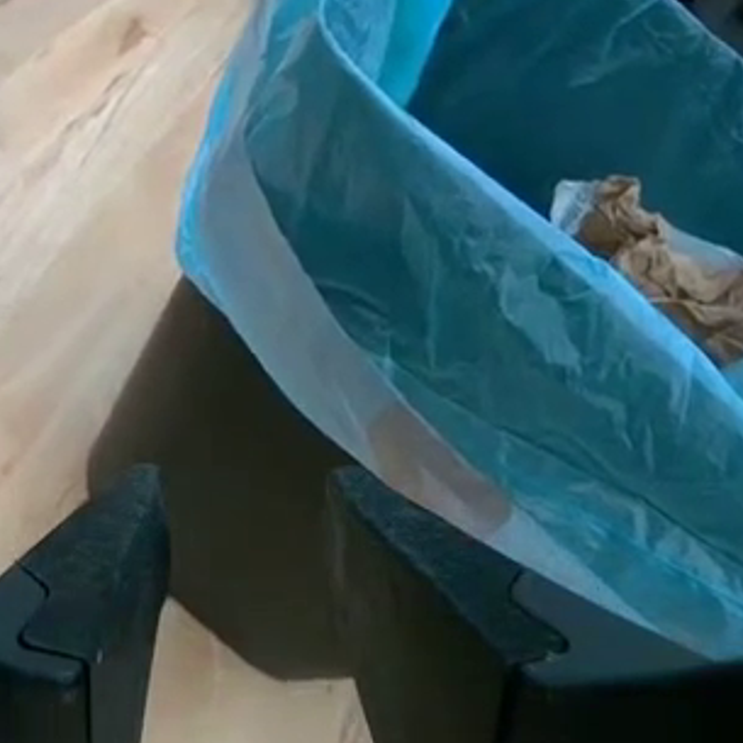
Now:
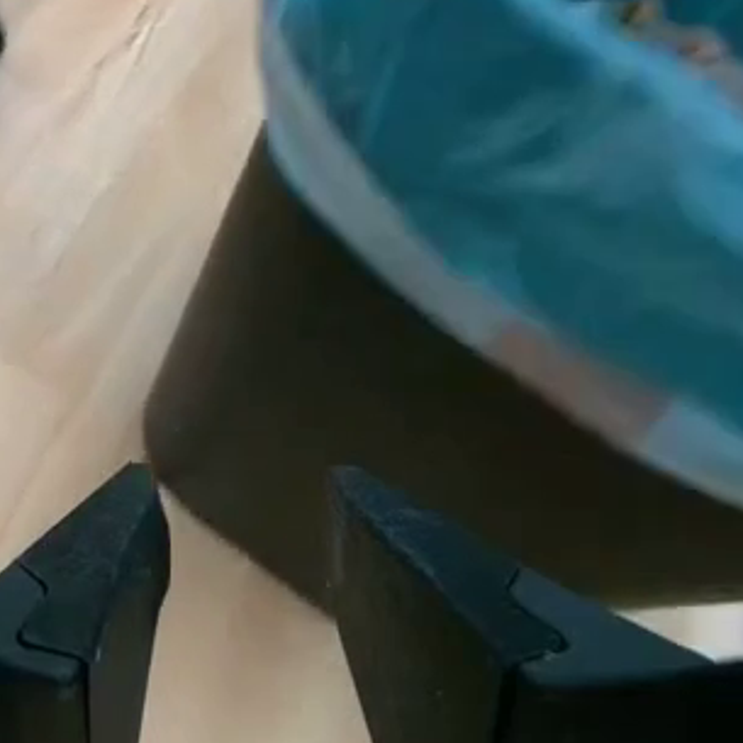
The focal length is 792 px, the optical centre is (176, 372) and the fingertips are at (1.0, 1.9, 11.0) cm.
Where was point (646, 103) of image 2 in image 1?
[519, 235]
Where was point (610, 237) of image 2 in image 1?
[475, 350]
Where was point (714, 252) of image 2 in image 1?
[565, 376]
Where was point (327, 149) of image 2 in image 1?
[246, 251]
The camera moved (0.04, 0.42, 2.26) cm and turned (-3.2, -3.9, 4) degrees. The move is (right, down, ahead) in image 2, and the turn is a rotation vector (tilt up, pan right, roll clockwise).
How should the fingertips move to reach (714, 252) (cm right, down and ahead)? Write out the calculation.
Same point in image 1: (565, 376)
Lens distortion: small
Without the rotation = (565, 376) rotated by (3.2, 3.9, -4) degrees = (633, 301)
Shift in x = 633 − 714 = -81 px
Pixels from centre = 633 − 176 = 457 px
Depth = (focal length × move right − pixels from centre × move ahead) ÷ shift = (792 × 0.04 − 457 × 2.26) ÷ (-81) = (31.68 − 1032.82) ÷ (-81) = -1001.14 ÷ (-81) = 12.4 cm
Right of the camera ≈ 8.6 cm
Down from the camera ≈ -1.9 cm
From the fingertips = (right, down, depth) − fingertips = (8.6, -1.9, 12.4) − (1.0, 1.9, 11.0) = (7.6, -3.8, 1.4) cm
Would closing now pinch that exact spot? no
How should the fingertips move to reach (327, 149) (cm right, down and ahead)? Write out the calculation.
Same point in image 1: (246, 251)
Lens distortion: small
Without the rotation = (246, 251) rotated by (3.2, 3.9, -4) degrees = (291, 198)
Shift in y = 198 − 149 = 49 px
Pixels from centre = 198 − 372 = -174 px
Depth = (focal length × move down − pixels from centre × move ahead) ÷ shift = (792 × 0.42 − (-174) × 2.26) ÷ 49 = (332.64 − (-393.24)) ÷ 49 = 725.88 ÷ 49 = 14.8 cm
Right of the camera = (x − centre x) × depth ÷ focal length = (327 − 176) × 14.8 ÷ 792 = 2.8 cm
Down from the camera = (y − centre y) × depth ÷ focal length = (149 − 372) × 14.8 ÷ 792 = -4.2 cm
From the fingertips = (right, down, depth) − fingertips = (2.8, -4.2, 14.8) − (1.0, 1.9, 11.0) = (1.8, -6.1, 3.8) cm
Would closing now pinch that exact spot? no
